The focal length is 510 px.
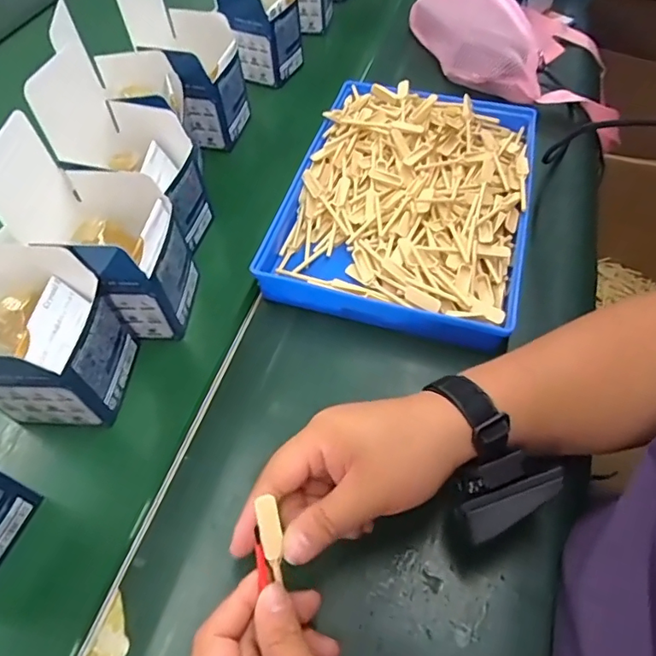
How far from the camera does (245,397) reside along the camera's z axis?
0.419 m

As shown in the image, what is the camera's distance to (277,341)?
0.452 metres

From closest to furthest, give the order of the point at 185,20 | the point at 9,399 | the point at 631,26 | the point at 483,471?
the point at 483,471
the point at 9,399
the point at 185,20
the point at 631,26

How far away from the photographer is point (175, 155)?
1.610ft

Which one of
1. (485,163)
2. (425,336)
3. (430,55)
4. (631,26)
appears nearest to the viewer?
(425,336)

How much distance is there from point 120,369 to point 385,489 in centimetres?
25.4

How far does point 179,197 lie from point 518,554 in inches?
15.85

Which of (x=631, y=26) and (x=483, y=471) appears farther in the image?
(x=631, y=26)

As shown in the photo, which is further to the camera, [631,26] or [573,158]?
[631,26]

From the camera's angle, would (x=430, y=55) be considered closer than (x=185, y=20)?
No

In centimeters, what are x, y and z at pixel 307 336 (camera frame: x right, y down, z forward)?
(-1.8, 0.6, 45.6)

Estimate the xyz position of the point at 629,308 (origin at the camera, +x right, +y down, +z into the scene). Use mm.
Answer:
(215, -14, 352)

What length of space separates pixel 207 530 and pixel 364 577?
0.116 metres

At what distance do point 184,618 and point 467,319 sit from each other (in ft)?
0.974

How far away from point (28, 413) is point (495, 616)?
0.367m

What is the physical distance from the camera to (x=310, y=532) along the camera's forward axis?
11.66 inches

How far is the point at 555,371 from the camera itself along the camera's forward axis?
32.8 centimetres

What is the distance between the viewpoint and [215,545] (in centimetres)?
37.8

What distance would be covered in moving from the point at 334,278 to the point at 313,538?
24.6cm

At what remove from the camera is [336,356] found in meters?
0.446

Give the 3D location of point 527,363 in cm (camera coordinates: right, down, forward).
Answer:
(13.4, 2.3, 33.6)

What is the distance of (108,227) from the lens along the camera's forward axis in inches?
16.53

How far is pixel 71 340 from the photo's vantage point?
38.9cm
